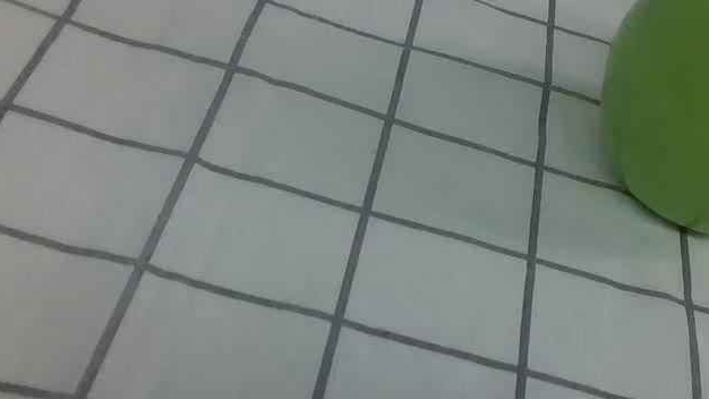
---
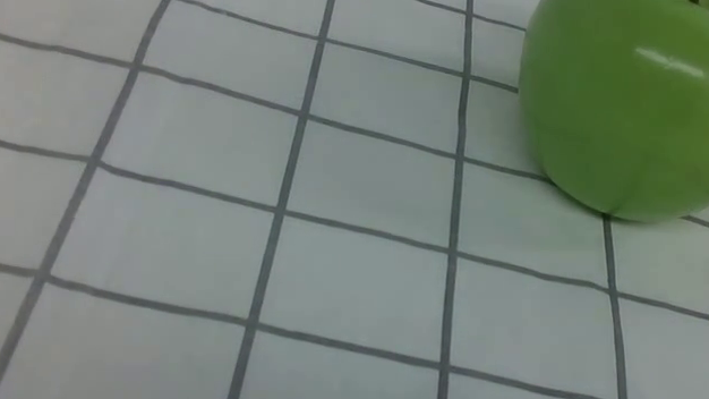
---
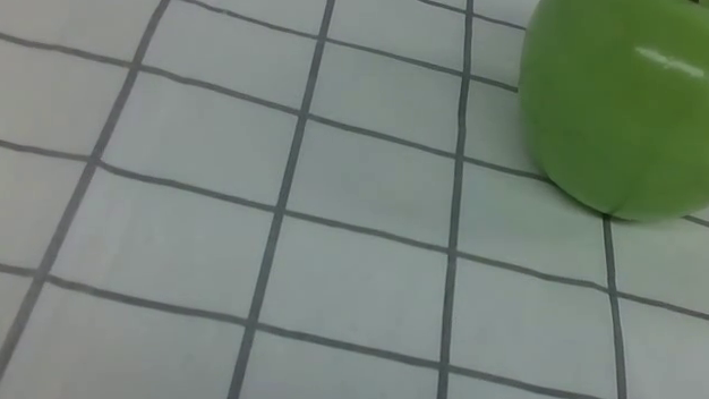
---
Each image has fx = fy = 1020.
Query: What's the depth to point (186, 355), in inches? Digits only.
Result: 9.2
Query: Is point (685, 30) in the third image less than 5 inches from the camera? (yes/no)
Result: No
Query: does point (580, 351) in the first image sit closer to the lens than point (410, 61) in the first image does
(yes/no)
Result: Yes
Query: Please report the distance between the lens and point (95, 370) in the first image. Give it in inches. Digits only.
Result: 8.8
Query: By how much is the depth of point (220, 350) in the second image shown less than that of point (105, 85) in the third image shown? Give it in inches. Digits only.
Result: 2.1
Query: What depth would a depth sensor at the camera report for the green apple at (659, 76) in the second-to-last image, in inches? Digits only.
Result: 10.2
